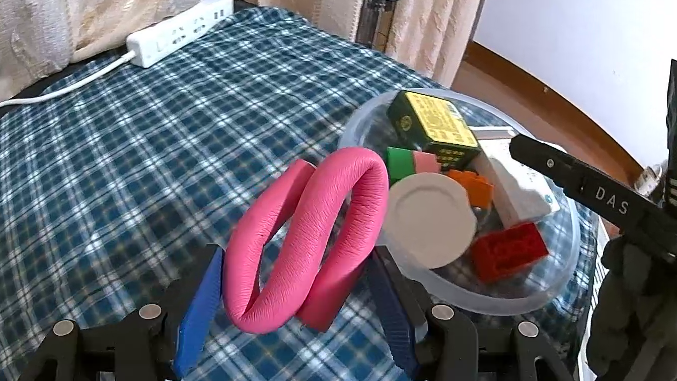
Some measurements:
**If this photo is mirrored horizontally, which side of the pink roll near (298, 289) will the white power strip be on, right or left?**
right

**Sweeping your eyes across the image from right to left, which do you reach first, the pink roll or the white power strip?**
the pink roll

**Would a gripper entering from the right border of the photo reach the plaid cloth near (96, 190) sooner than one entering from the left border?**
no

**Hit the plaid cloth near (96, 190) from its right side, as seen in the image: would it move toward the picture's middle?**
no

